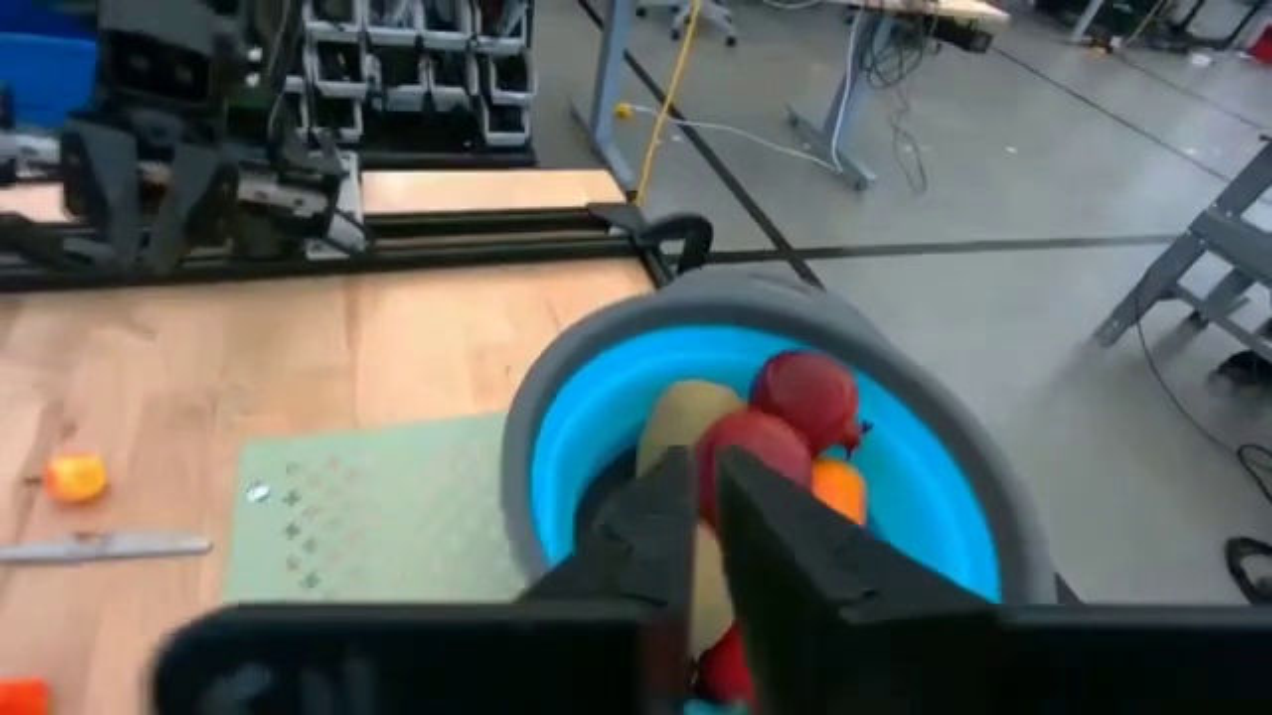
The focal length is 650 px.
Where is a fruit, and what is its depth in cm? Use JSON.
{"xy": [805, 386], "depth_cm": 28.0}
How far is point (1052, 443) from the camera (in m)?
1.970
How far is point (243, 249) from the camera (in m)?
0.563
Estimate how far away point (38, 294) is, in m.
0.516
